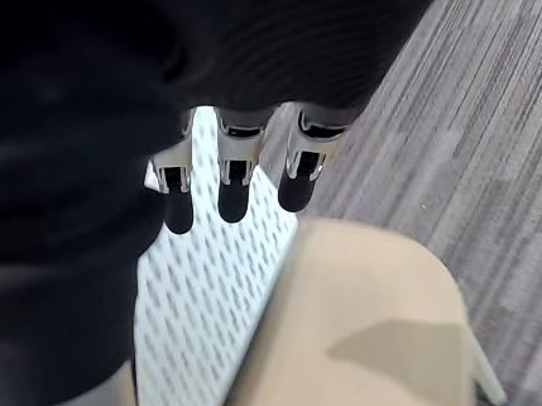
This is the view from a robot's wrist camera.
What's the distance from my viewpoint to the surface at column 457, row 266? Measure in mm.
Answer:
About 653 millimetres
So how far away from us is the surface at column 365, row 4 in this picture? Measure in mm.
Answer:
About 62 millimetres
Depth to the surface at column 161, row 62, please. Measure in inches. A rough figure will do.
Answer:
About 2 inches
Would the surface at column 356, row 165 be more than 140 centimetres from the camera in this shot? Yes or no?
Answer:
No
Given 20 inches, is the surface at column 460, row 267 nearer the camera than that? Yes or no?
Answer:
No
